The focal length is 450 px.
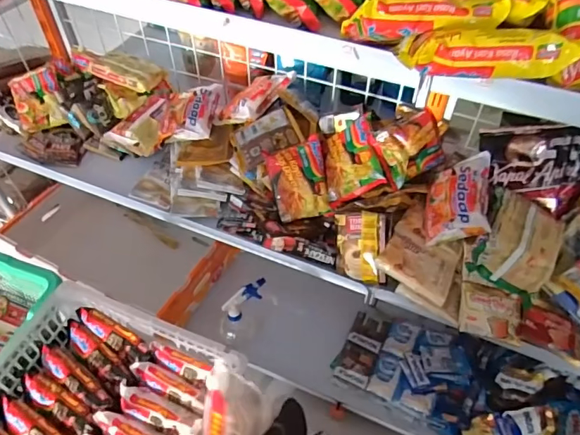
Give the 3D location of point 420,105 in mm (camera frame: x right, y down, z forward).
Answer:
(230, -198, 798)

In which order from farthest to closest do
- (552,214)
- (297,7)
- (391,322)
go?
(391,322) > (552,214) > (297,7)

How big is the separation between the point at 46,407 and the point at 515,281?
0.672 m

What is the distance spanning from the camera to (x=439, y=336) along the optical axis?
3.448ft

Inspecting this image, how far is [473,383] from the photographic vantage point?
96.0cm

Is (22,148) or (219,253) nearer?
(22,148)

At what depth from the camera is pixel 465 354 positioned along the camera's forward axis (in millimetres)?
993

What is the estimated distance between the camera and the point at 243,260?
1.144 m

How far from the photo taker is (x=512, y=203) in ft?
2.249

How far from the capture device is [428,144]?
760 mm

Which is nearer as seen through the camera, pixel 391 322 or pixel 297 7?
pixel 297 7

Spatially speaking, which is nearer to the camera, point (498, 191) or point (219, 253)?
point (498, 191)

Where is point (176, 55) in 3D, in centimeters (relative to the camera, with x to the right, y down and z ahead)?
(-27.6, -39.3, 109.9)

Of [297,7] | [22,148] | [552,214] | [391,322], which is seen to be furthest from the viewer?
[391,322]

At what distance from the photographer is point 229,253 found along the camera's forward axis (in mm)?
1187

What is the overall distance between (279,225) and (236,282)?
0.424m

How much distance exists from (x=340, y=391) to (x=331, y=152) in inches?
21.62

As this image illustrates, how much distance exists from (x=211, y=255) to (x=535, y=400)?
754 millimetres

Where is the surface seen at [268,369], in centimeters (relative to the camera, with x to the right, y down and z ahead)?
(-5.3, 37.5, 111.4)

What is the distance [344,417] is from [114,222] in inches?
32.04

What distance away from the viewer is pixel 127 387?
623mm

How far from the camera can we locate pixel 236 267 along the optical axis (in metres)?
1.151

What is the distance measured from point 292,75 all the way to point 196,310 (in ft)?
1.952
